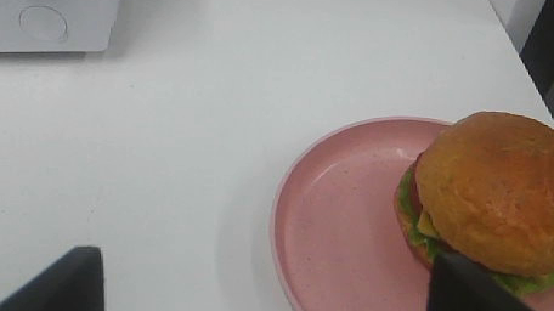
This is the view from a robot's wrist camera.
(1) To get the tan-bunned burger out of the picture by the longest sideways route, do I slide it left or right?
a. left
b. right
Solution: a. left
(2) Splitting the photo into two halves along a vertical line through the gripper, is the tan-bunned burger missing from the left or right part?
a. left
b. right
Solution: a. left
